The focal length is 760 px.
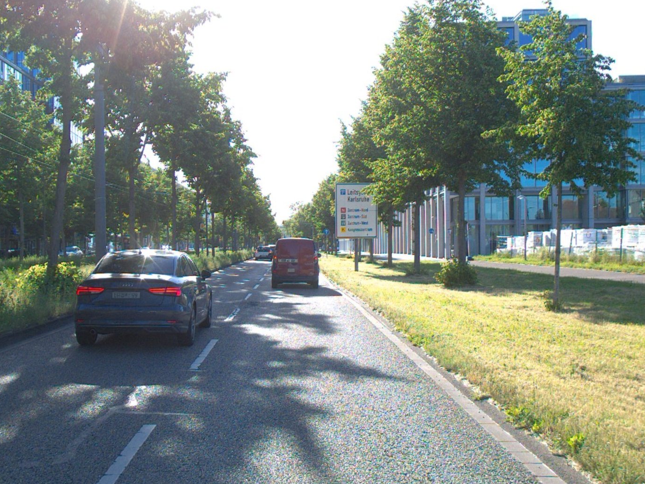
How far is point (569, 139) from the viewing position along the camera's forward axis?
1689 cm

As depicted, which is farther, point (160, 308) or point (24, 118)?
point (24, 118)

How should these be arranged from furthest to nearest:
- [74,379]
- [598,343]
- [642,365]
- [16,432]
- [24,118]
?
[24,118] > [598,343] > [642,365] > [74,379] > [16,432]

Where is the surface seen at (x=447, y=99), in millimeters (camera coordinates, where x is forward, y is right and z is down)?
(27115, 4458, -4840)

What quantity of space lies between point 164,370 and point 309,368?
178 centimetres

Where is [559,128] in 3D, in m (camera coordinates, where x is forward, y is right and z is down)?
(16.54, 5.14, -2.35)

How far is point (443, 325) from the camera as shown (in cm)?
1299

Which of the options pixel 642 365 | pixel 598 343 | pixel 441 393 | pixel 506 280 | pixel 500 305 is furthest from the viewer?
pixel 506 280

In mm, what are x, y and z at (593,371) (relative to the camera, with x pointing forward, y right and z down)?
(8715, 3088, 1406)

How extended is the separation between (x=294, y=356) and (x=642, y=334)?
6331 millimetres

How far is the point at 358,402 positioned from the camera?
24.4 ft

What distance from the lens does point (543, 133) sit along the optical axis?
18.8 m

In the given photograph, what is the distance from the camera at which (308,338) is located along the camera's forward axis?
40.2ft

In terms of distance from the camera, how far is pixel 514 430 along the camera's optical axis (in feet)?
20.6

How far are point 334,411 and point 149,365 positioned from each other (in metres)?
3.48

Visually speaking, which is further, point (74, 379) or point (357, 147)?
point (357, 147)

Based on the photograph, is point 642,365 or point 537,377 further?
point 642,365

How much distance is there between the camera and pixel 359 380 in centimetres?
853

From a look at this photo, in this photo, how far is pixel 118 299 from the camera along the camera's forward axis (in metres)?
10.0

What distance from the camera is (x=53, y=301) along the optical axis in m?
15.0

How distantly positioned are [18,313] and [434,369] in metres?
7.30

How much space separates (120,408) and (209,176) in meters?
42.1

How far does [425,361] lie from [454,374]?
1184 millimetres
